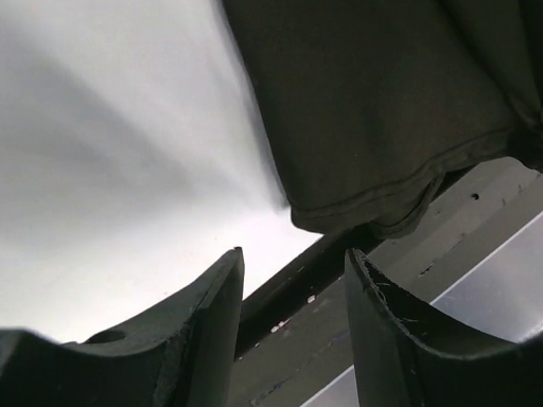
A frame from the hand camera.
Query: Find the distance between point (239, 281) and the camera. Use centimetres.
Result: Approximately 14 cm.
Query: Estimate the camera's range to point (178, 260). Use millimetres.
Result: Roughly 193 mm from the viewpoint.
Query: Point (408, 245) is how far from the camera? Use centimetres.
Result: I'd estimate 27 cm.
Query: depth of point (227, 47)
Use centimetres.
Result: About 14 cm.
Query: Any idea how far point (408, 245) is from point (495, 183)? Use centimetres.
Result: Roughly 7 cm in a straight line.
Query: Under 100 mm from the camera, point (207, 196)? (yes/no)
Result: No.
